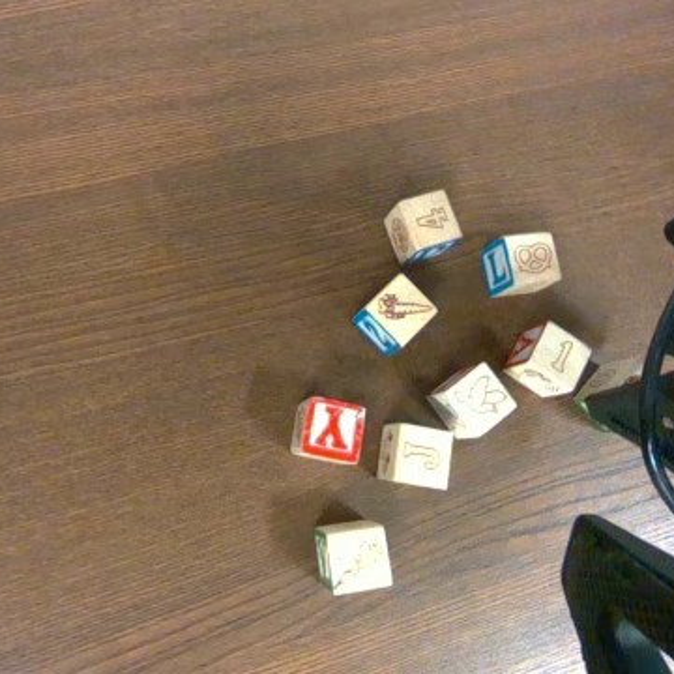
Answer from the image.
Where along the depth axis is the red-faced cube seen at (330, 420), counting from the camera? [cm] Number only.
31.5
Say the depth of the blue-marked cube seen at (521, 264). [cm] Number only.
34.8
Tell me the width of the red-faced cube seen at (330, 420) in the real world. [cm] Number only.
3.4
